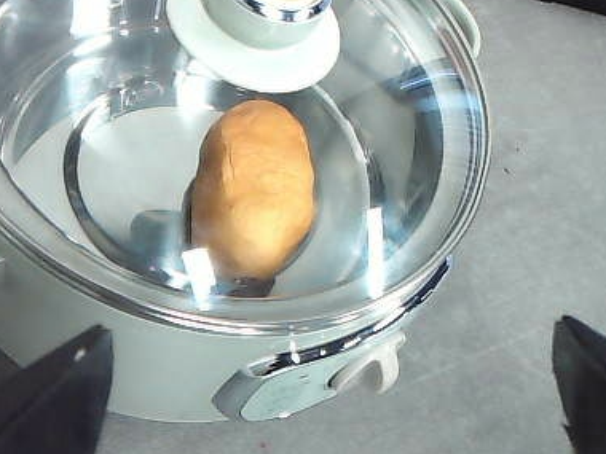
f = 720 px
(1) What's the z-distance of point (303, 233) from the camera?
Solution: 0.347 meters
(2) What's the z-distance of point (535, 231) from the camera?
Solution: 0.511 meters
(3) What's the z-distance of point (118, 201) from the camera?
Solution: 0.385 meters
(4) What's the z-distance of point (313, 238) from the camera?
Solution: 0.368 meters
(5) What's the z-distance of point (139, 306) from the camera?
Solution: 0.254 meters
